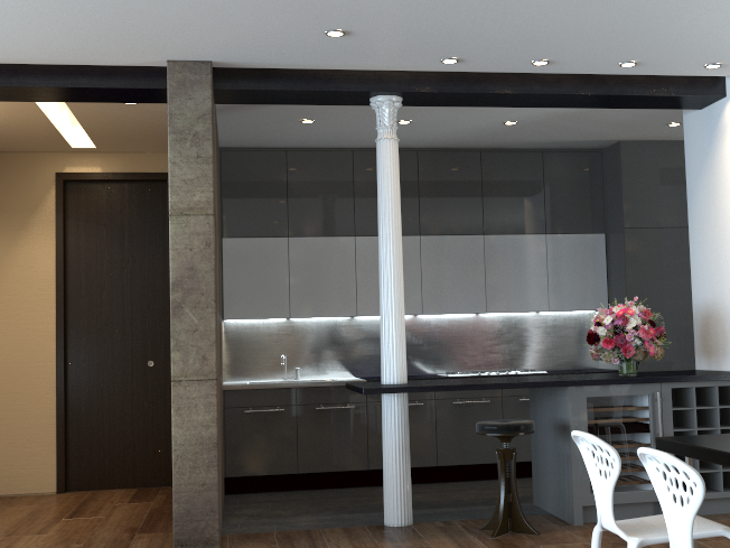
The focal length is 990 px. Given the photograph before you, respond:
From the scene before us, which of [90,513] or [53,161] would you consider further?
[53,161]

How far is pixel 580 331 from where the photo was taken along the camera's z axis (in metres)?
9.58

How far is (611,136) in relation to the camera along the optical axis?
878 centimetres

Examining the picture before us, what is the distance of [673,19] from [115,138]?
480 cm

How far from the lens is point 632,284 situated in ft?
29.1

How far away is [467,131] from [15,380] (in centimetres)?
446

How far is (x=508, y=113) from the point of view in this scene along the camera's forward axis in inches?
308

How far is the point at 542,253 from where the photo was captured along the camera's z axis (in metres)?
9.20

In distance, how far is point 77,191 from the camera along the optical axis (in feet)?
29.6

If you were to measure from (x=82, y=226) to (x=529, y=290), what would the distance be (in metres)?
4.09

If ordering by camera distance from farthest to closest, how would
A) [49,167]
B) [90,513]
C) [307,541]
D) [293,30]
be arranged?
[49,167], [90,513], [307,541], [293,30]

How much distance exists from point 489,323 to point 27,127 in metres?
4.45

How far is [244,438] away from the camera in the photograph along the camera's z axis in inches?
328

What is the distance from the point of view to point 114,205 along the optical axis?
9.06 metres

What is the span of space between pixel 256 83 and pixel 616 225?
158 inches

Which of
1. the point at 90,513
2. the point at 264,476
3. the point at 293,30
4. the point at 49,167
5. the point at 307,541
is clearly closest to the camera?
the point at 293,30

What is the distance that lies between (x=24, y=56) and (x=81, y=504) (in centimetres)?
373

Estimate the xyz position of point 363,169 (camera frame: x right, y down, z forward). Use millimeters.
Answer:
(-13, -948, 9044)

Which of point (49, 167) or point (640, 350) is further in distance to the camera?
point (49, 167)

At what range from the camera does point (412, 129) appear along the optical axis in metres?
8.33

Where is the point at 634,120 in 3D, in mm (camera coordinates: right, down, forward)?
(2240, -1276, 8165)

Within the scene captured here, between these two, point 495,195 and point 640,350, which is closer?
point 640,350

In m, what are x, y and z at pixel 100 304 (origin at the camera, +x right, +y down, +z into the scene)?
(-2.36, 0.27, 8.98)
